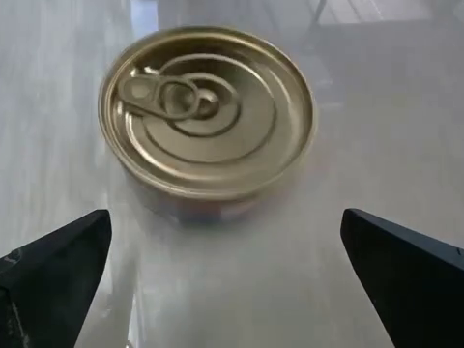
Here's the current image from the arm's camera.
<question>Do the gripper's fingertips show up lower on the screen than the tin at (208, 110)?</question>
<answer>yes</answer>
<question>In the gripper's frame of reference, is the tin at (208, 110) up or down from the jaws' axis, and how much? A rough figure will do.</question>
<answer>up by 34 mm</answer>
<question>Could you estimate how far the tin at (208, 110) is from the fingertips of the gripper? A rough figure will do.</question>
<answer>50 mm</answer>
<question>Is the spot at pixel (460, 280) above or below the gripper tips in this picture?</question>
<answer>below</answer>
